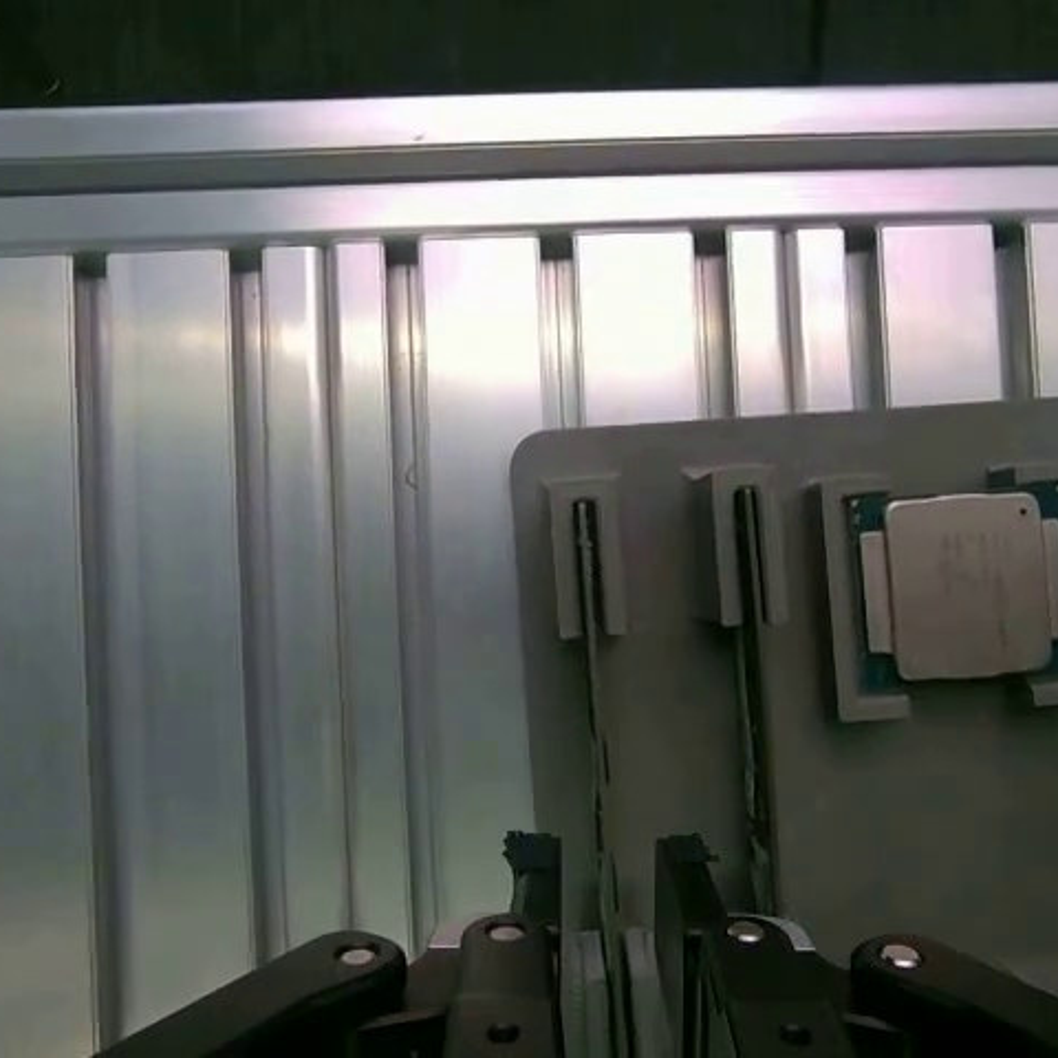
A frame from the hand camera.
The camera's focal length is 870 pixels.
Side to side, the width of the square silver processor chip at x=959, y=585 is about 38 mm.
Along the camera's viewing axis, the ribbed metal table at x=150, y=620 is 217 mm out.
The ribbed metal table at x=150, y=620 and the grey holder plate at x=668, y=530 are 132 mm apart.
From where the picture was taken, the grey holder plate at x=668, y=530 is about 215 mm away.
